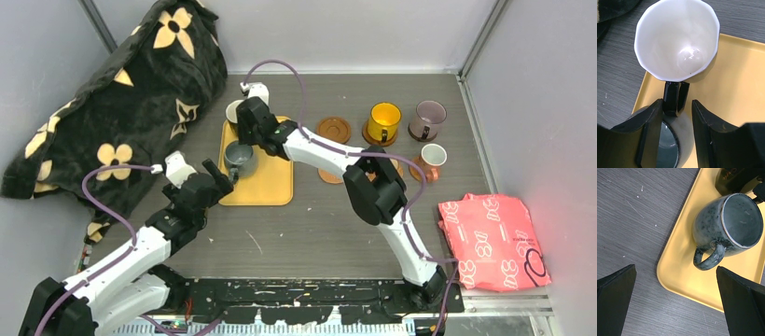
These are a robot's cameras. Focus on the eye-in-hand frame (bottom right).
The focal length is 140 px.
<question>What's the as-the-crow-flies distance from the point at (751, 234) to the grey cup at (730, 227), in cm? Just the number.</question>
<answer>4.9</answer>
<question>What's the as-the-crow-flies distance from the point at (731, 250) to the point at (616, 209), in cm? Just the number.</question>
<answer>18.4</answer>
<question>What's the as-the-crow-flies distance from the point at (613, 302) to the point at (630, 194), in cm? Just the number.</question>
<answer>18.5</answer>
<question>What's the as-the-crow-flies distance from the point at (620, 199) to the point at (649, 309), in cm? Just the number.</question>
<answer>18.1</answer>
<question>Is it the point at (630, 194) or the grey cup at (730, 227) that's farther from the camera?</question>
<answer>grey cup at (730, 227)</answer>
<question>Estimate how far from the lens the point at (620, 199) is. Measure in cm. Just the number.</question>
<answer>21.4</answer>
